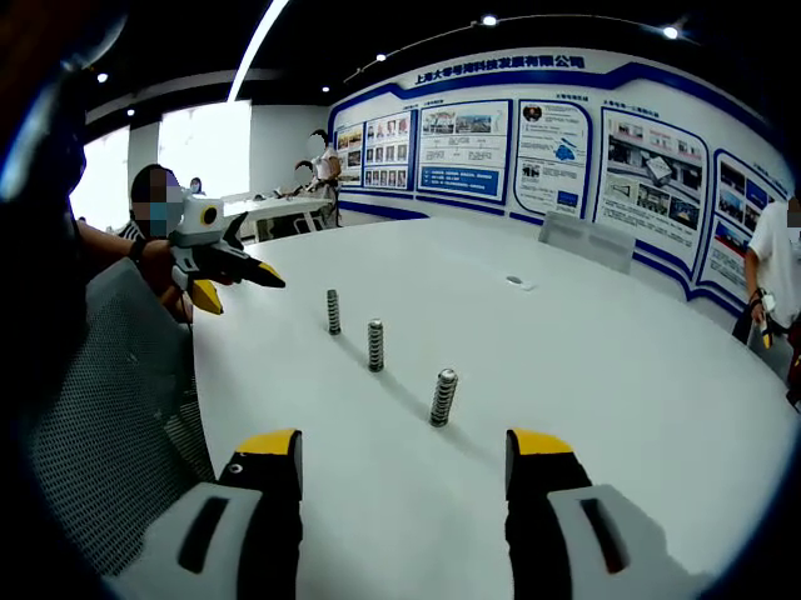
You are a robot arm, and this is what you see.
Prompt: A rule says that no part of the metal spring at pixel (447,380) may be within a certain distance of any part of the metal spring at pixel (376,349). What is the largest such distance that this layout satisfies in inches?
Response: 3.1

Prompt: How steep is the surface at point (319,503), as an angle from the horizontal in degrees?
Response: 0

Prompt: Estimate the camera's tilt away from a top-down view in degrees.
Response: 64

